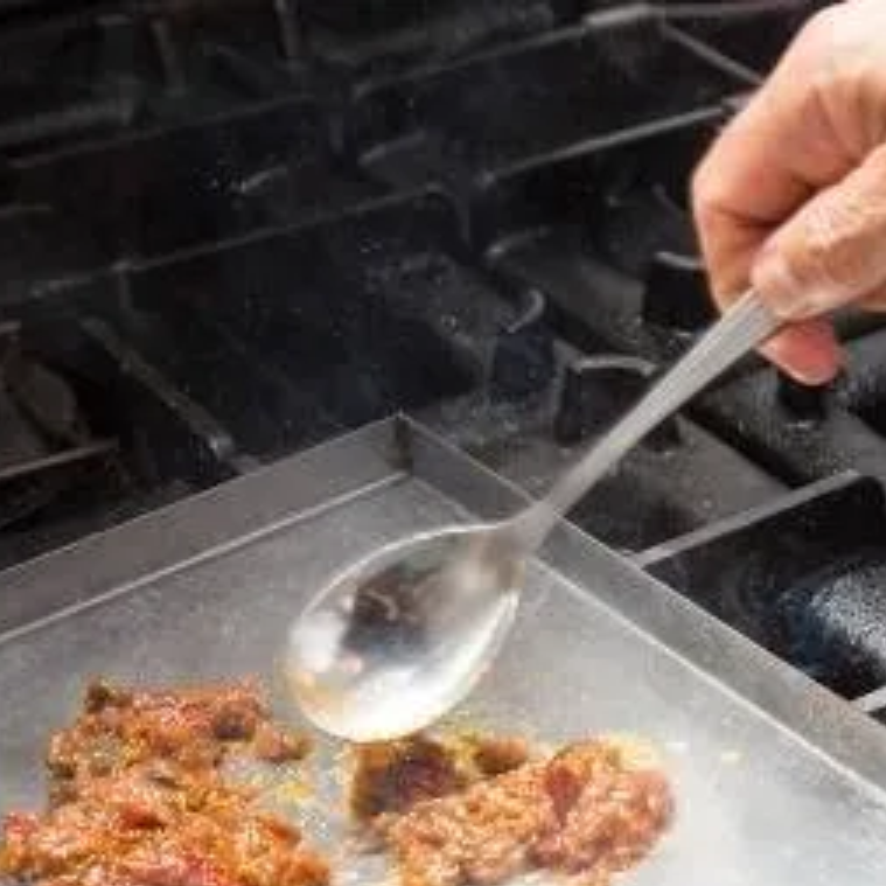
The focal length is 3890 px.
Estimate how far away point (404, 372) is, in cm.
126.3
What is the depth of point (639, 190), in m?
1.343
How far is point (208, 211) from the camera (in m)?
1.300
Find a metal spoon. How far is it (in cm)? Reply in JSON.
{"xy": [464, 579], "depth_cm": 109.1}
